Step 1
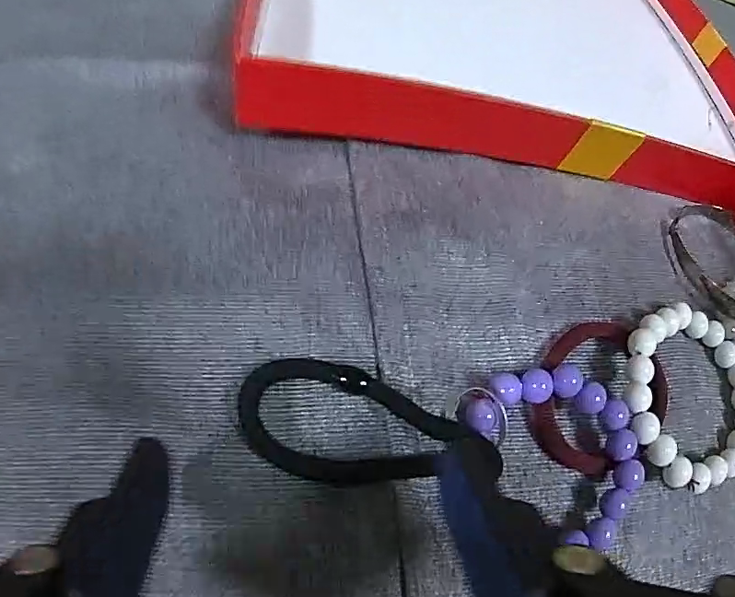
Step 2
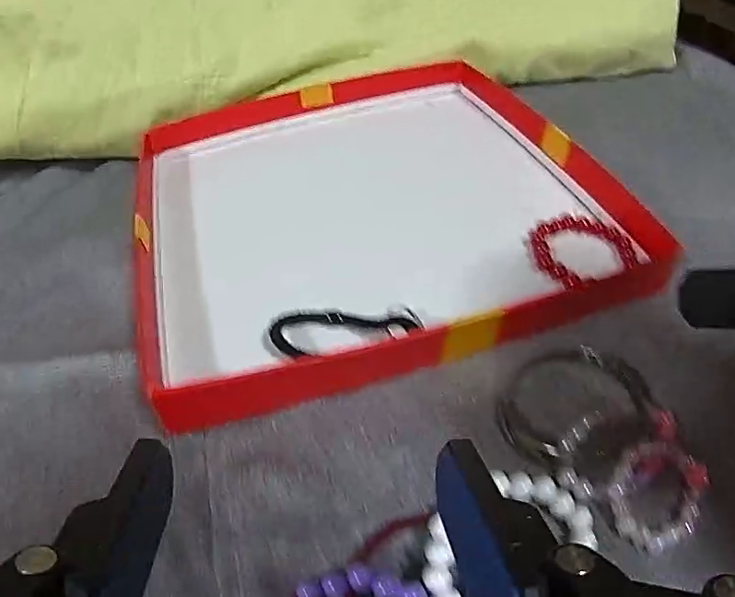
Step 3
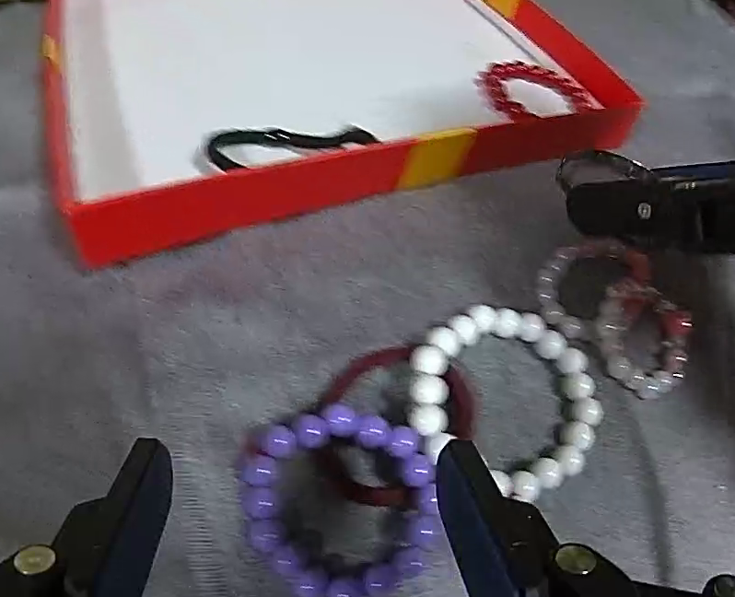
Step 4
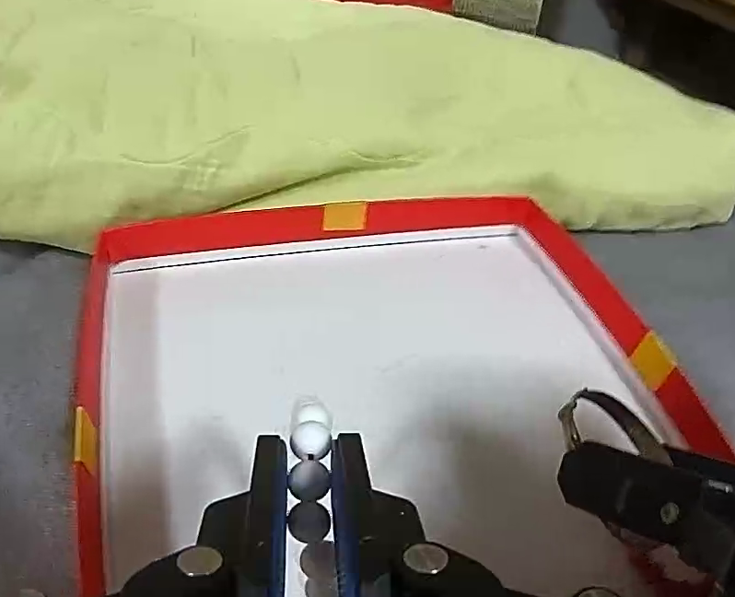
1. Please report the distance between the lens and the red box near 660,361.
0.261m
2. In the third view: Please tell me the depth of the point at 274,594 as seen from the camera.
0.138m
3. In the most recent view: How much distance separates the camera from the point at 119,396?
0.227m
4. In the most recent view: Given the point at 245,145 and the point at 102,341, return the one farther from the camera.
the point at 245,145
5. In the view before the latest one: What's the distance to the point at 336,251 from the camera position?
0.206m
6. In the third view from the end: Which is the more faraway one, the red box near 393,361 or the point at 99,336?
the point at 99,336
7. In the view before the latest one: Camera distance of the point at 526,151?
0.239m
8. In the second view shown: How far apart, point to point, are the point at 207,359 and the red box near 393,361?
0.087m
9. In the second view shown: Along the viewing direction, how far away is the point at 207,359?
0.255m
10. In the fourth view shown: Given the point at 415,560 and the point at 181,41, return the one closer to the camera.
the point at 415,560
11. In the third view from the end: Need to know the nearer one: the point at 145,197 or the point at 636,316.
the point at 636,316
